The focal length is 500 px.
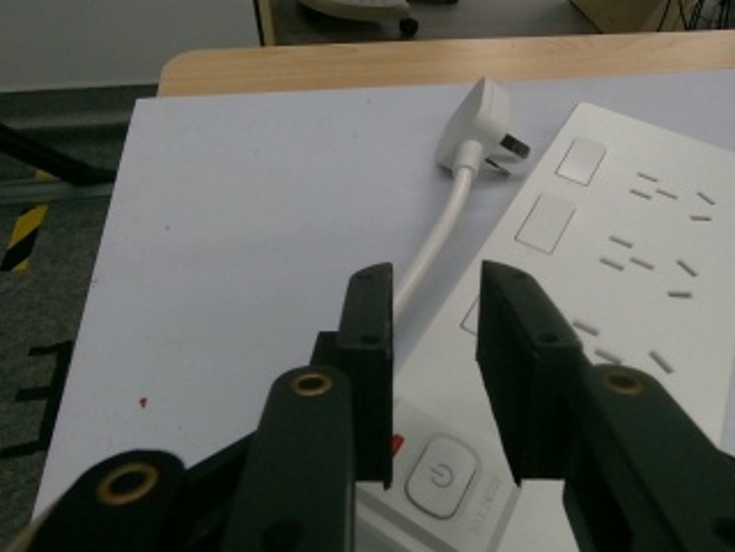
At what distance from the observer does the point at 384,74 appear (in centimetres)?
33.2

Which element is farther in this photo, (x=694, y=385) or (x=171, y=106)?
(x=171, y=106)

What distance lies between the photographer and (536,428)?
0.246 ft

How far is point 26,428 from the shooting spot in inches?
31.81

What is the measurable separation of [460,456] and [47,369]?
3.125 feet

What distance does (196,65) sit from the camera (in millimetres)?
337

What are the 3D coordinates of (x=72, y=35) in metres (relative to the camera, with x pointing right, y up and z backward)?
(-0.689, 0.562, -1.185)

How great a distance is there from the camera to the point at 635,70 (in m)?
0.340

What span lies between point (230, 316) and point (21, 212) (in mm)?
1173

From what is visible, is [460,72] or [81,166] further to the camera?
[81,166]

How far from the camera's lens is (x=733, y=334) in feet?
0.500

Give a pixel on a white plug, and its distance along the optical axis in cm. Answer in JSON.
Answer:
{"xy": [483, 129], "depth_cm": 21.1}

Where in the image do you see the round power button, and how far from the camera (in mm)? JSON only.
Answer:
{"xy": [442, 479], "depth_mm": 120}

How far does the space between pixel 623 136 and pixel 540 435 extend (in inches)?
7.45

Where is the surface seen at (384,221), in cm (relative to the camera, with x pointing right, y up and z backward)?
(0.8, 2.3, -21.5)

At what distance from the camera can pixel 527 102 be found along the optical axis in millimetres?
280

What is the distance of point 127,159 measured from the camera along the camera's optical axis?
0.238 m

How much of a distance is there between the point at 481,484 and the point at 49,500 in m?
0.120

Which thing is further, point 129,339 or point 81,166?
point 81,166
